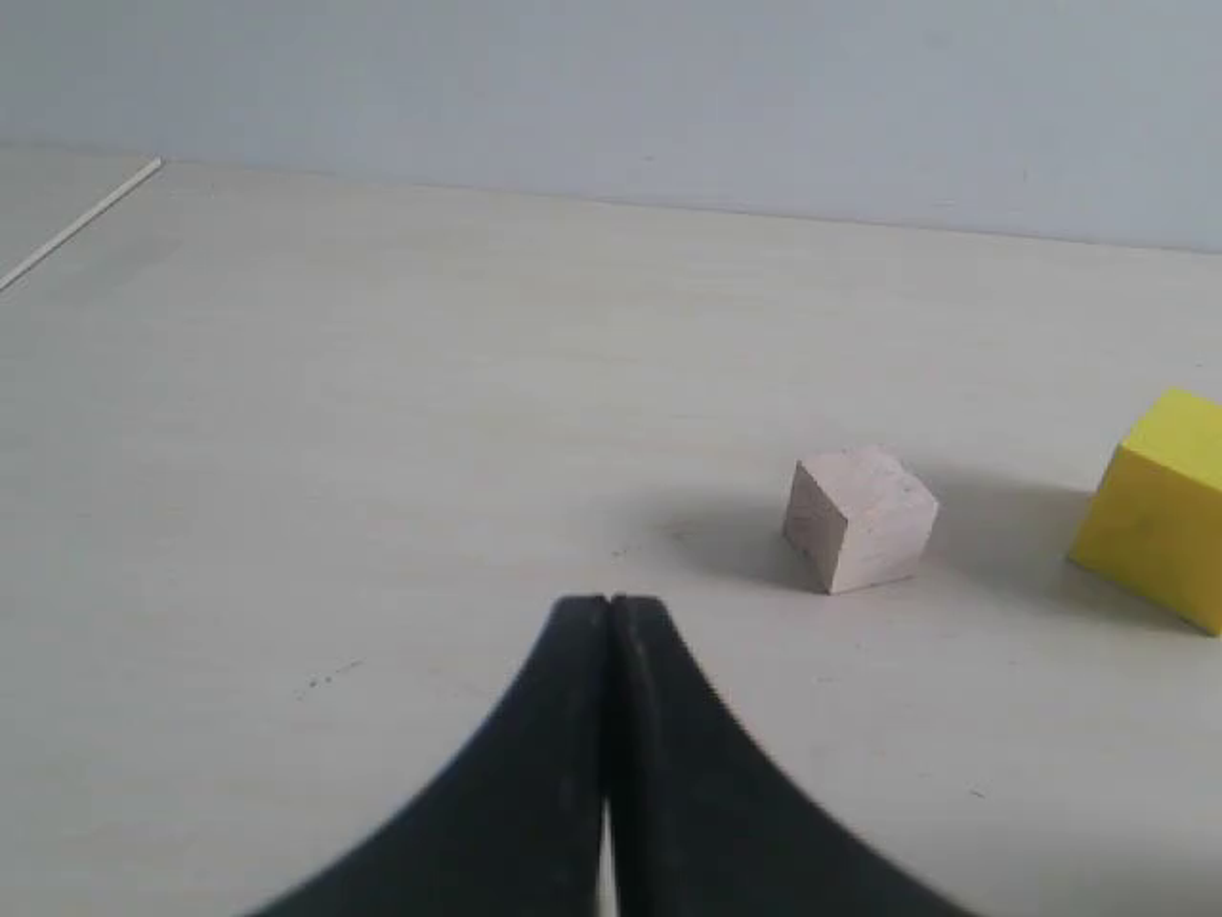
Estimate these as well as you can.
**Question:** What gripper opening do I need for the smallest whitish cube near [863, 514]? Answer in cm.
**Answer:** 6.1 centimetres

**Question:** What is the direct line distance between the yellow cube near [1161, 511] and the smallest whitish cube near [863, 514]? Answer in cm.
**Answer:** 11.3 centimetres

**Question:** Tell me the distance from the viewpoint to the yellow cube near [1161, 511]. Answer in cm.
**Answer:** 35.5 centimetres

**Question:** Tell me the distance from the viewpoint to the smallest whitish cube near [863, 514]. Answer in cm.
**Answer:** 34.8 centimetres

